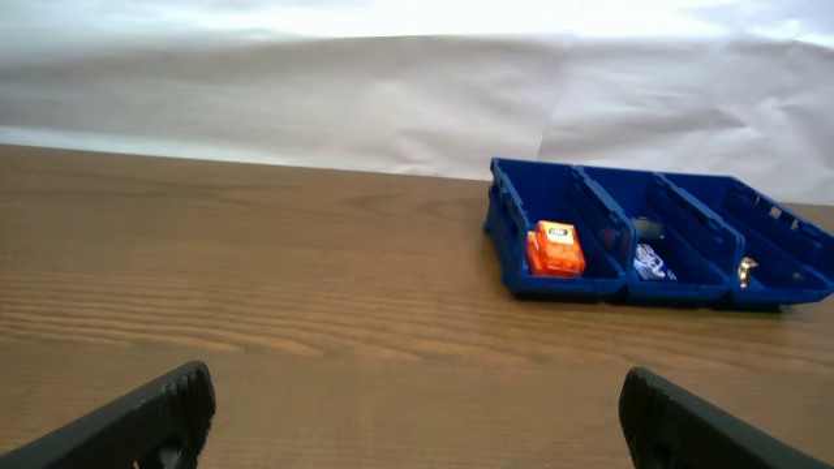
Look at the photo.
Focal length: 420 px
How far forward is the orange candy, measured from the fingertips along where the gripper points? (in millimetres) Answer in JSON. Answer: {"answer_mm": 284}
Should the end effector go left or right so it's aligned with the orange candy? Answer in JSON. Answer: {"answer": "right"}
